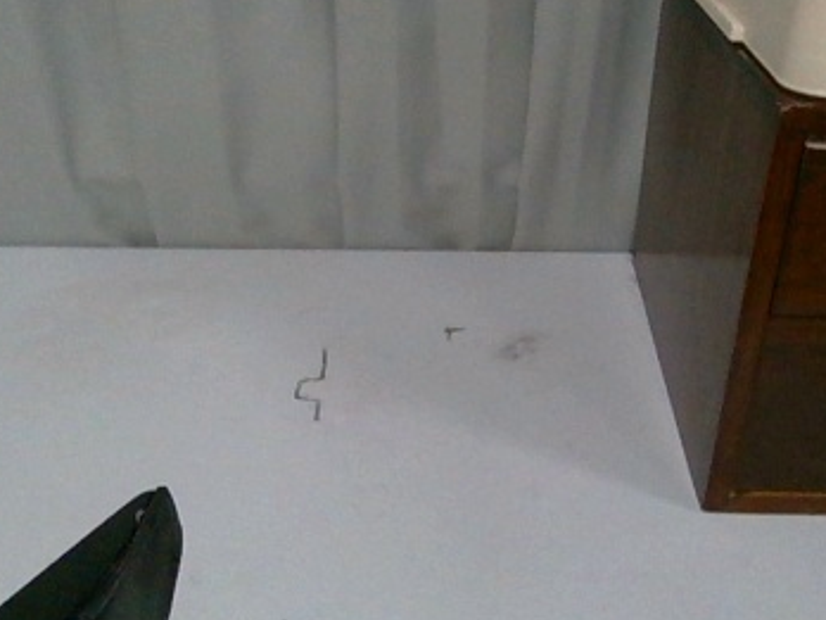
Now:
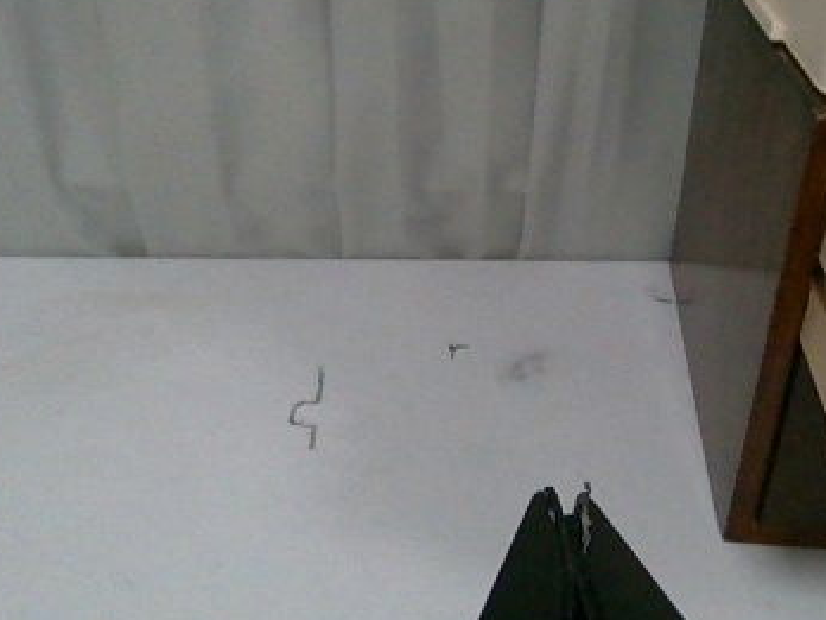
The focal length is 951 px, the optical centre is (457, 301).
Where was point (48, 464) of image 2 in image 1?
[69, 434]
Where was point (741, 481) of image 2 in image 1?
[718, 454]
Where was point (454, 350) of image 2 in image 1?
[450, 333]
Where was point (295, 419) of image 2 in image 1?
[300, 394]
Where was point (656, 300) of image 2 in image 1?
[636, 288]
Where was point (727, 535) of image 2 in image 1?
[706, 506]
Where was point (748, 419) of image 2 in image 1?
[722, 385]
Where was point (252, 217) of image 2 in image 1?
[259, 209]
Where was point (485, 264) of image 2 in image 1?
[479, 255]
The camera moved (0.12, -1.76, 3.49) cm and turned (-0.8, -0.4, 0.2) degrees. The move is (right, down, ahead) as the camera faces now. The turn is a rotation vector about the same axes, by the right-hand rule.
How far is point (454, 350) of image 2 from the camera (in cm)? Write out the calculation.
In image 1: (450, 333)
Lens distortion: small
Without the rotation = (450, 333) rotated by (0.8, 0.4, -0.2) degrees = (457, 320)
Shift in y = 320 − 350 = -30 px
Pixels from centre = 320 − 301 = 19 px
Depth = (focal length × move down − pixels from centre × move ahead) / shift = (951 × (-1.76) − 19 × 3.49) / (-30) = (-1673.76 − 66.31) / (-30) = -1740.07 / (-30) = 58.0 cm
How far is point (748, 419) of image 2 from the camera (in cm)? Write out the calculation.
In image 1: (722, 385)
Lens distortion: small
Without the rotation = (722, 385) rotated by (0.8, 0.4, -0.2) degrees = (729, 371)
Shift in y = 371 − 419 = -48 px
Pixels from centre = 371 − 301 = 70 px
Depth = (focal length × move down − pixels from centre × move ahead) / shift = (951 × (-1.76) − 70 × 3.49) / (-48) = (-1673.76 − 244.3) / (-48) = -1918.06 / (-48) = 40.0 cm
